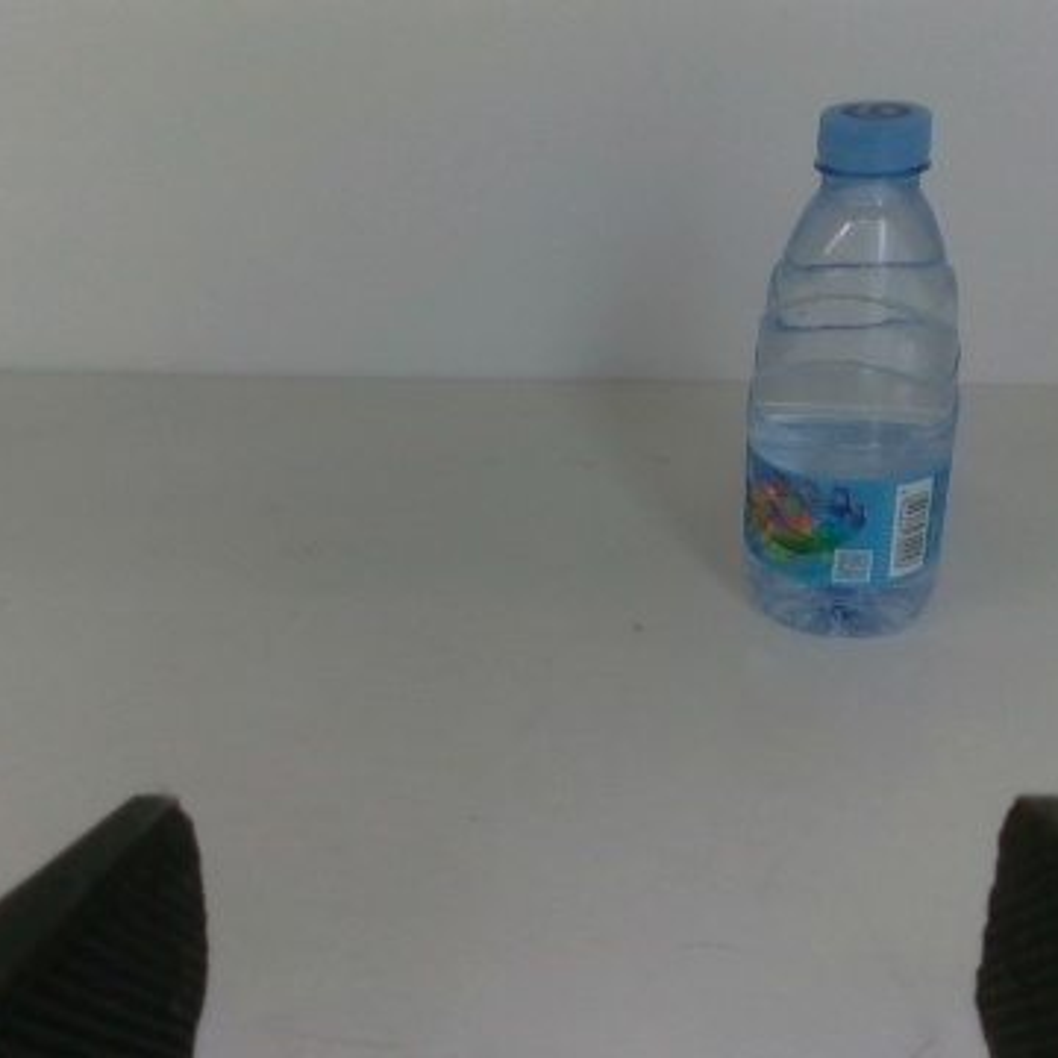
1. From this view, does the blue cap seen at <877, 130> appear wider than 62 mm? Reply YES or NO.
NO
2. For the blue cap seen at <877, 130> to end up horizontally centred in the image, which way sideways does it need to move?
left
